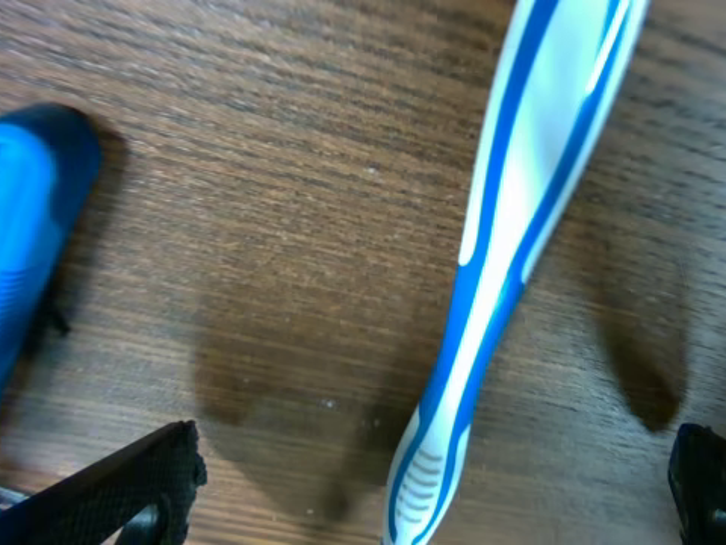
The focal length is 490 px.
- gap fingertips the toothbrush at (x=569, y=43) (cm): 7.4
